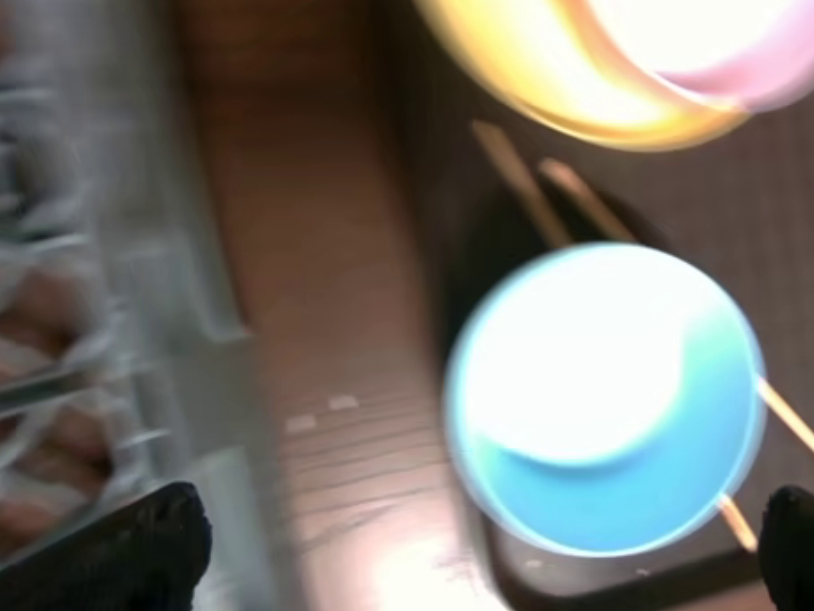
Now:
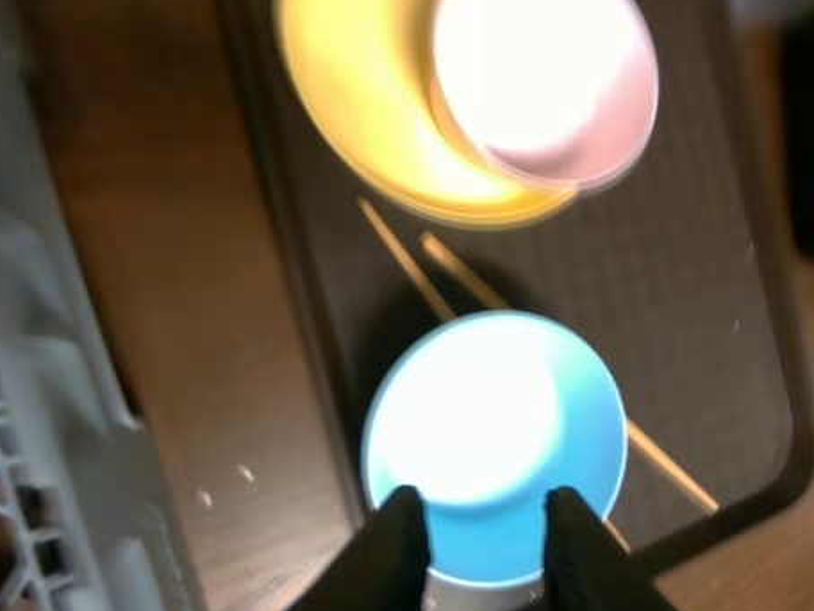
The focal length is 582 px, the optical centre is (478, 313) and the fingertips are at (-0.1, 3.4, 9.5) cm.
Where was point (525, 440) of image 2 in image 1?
[642, 402]
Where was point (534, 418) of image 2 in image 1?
[654, 379]
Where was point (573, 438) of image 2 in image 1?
[695, 403]
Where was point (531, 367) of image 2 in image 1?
[653, 314]
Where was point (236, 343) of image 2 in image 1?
[346, 263]
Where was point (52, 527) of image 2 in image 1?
[158, 427]
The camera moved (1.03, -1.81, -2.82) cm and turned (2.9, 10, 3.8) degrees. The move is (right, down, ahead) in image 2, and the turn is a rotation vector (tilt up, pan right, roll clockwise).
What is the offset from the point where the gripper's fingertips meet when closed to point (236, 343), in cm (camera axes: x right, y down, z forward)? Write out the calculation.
Match in image 1: (346, 263)
Lens distortion: small
Without the rotation = (346, 263) rotated by (-2.9, -10, -3.8) degrees = (232, 303)
Shift in y = 303 - 343 = -40 px
Pixels from centre = 303 - 313 = -10 px
Depth = (focal length * move down - pixels from centre * move ahead) / shift = (582 * (-1.81) - (-10) * (-2.82)) / (-40) = (-1053.42 - 28.2) / (-40) = -1081.62 / (-40) = 27.0 cm
Right of the camera = (x - centre x) * depth / focal length = (236 - 478) * 27.0 / 582 = -11.2 cm
Down from the camera = (y - centre y) * depth / focal length = (343 - 313) * 27.0 / 582 = 1.4 cm
From the fingertips = (right, down, depth) - fingertips = (-11.2, 1.4, 27.0) - (-0.1, 3.4, 9.5) = (-11.1, -2.0, 17.5) cm
Between the fingers? no
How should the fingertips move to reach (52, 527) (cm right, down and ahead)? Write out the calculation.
Match in image 1: (158, 427)
Lens distortion: small, but the shift is too small to rely on once the turn is undone
Depth by eye ≈ 22.9 cm
Right of the camera ≈ -17.0 cm
Down from the camera ≈ 8.6 cm
From the fingertips = (right, down, depth) - fingertips = (-17.0, 8.6, 22.9) - (-0.1, 3.4, 9.5) = (-16.9, 5.2, 13.4) cm
Between the fingers? no
